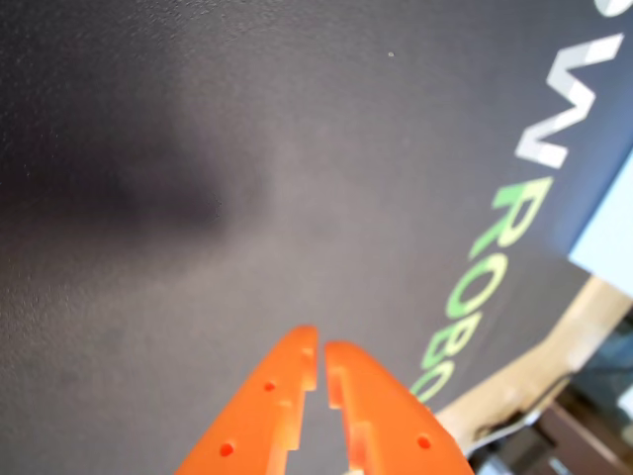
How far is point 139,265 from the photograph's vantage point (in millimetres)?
118

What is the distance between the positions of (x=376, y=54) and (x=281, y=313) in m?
0.167

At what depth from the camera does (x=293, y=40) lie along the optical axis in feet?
0.352

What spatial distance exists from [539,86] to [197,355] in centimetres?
33.7

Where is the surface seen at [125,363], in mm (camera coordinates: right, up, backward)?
(-104, -71, -137)

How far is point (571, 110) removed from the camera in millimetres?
237

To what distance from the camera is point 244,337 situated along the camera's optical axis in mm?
170

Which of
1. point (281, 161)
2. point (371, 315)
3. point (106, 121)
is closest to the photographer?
point (106, 121)

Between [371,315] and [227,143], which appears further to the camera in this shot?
[371,315]

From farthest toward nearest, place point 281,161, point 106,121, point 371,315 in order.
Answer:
point 371,315, point 281,161, point 106,121

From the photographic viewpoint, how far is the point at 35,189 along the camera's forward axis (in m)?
0.089

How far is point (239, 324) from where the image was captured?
6.38 inches

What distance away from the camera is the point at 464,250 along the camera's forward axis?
26.0 centimetres

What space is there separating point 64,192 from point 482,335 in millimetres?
519

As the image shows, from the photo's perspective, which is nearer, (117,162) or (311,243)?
(117,162)

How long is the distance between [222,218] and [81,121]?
63mm

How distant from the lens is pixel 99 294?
0.378 feet

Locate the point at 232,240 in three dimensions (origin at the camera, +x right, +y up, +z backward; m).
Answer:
(-0.042, -0.002, -0.134)

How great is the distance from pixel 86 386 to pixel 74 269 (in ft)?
0.247

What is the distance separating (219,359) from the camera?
0.549 ft

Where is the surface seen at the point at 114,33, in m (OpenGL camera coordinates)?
(-0.067, 0.070, -0.082)

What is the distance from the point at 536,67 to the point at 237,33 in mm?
235

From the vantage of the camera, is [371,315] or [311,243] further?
[371,315]
